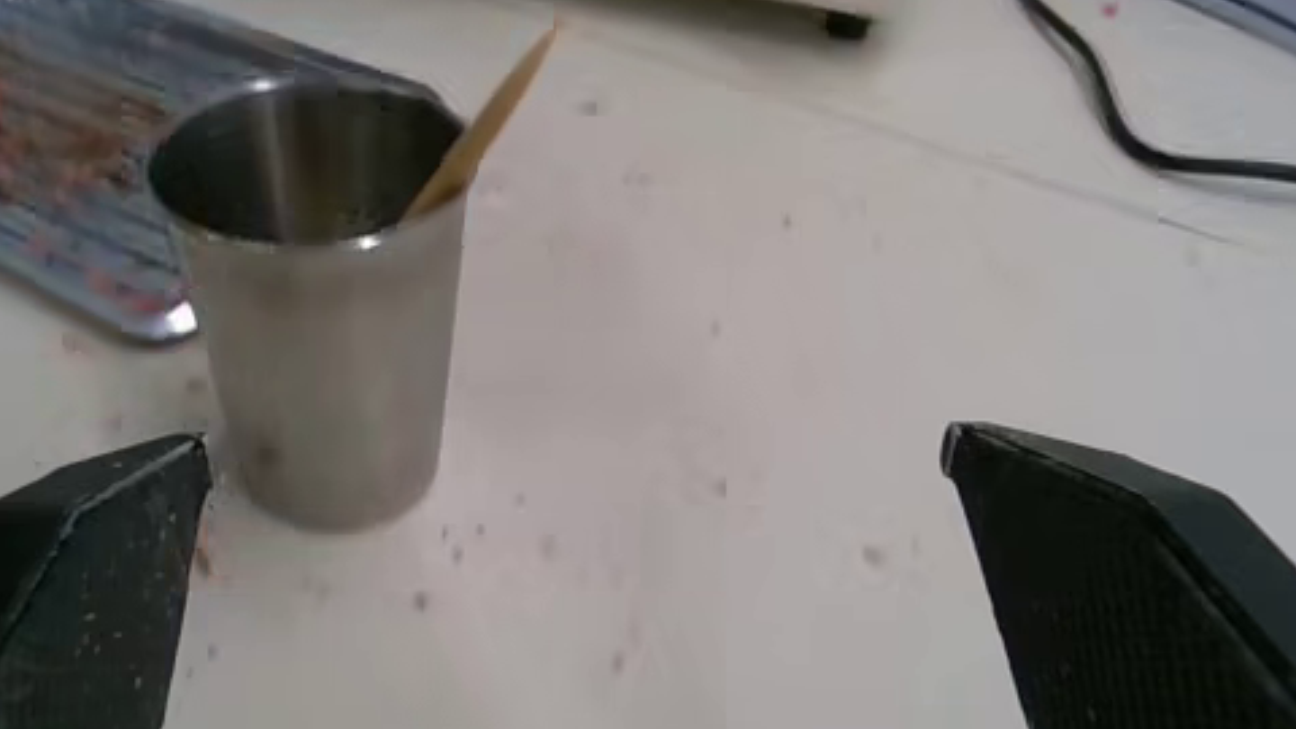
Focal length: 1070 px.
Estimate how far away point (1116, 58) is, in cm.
44.9
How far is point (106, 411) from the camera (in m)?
0.262
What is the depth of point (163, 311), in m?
0.290
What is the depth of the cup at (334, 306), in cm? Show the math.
Actual size ≈ 5.0 cm
Endpoints: (193, 306), (454, 306)
Size in the image = 454 - 193 = 261 px
Distance = focal length × actual size / size in the image = 1070 × 5.0 / 261 = 20.5 cm
